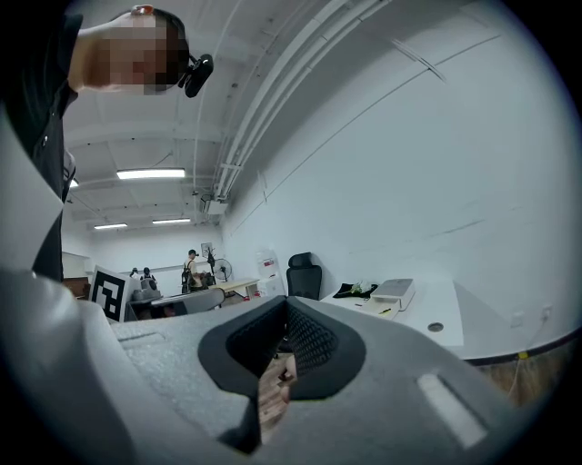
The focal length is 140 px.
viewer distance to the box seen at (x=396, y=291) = 60 centimeters
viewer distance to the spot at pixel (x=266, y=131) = 203 centimeters
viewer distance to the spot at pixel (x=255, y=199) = 248 centimeters
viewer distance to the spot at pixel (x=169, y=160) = 216 centimeters
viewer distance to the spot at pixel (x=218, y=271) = 449 centimeters
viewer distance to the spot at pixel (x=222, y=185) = 248 centimeters
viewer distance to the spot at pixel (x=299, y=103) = 140 centimeters
